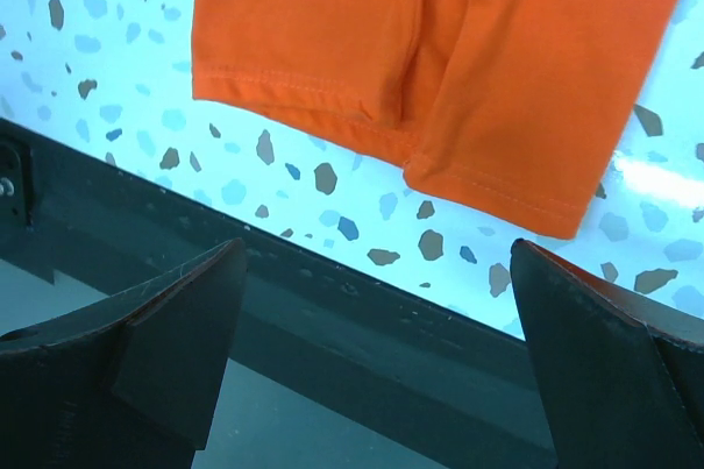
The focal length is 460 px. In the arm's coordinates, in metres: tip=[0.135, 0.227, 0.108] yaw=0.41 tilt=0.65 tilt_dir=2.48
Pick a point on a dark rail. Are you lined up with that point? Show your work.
Dark rail: pixel (292, 295)
Where the gripper would land if lowered straight down: (439, 182)
Offset right in the picture ≈ -0.096 m
Offset up in the picture ≈ -0.088 m
Picture right, in the arm's axes = (cos(yaw), sin(yaw)) = (cos(0.41), sin(0.41)) = (0.917, 0.399)
Picture up, in the arm's axes = (-sin(yaw), cos(yaw)) = (-0.399, 0.917)
Move = offset right * picture right + offset up * picture up = -0.096 * (0.917, 0.399) + (-0.088) * (-0.399, 0.917) = (-0.053, -0.119) m
New position = tip + move = (0.135, 0.227) + (-0.053, -0.119) = (0.082, 0.108) m
Length of the move = sqrt((-0.053)^2 + (-0.119)^2) = 0.130 m
Lined up (within 0.02 m)? 0.130 >= 0.02, so no
